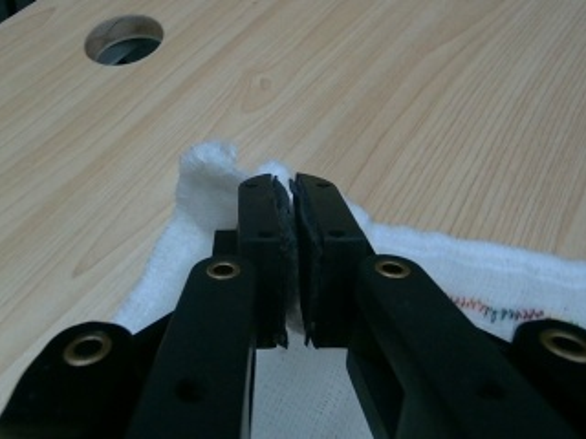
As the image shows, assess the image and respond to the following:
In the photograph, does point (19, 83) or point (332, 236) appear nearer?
point (332, 236)

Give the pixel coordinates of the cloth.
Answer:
(206, 174)

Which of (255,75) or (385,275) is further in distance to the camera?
(255,75)

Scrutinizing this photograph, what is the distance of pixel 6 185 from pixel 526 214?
0.241 meters

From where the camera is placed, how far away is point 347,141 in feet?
0.657

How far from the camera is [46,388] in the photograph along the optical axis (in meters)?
0.050

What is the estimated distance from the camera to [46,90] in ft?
0.694

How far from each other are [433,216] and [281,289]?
11.6cm

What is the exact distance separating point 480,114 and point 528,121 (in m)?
0.023

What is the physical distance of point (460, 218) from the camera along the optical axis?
18.0cm

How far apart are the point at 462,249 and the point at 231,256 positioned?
4.87 inches

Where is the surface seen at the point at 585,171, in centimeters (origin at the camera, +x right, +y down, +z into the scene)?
(13.4, -2.2, 19.6)

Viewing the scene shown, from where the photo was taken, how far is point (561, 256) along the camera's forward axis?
0.173 m

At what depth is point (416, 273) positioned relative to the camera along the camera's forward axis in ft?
0.253

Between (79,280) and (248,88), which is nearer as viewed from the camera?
(79,280)

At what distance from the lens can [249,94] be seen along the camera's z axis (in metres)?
0.215

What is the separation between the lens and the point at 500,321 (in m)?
0.151

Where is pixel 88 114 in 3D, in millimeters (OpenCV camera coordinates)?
(-110, -57, 204)
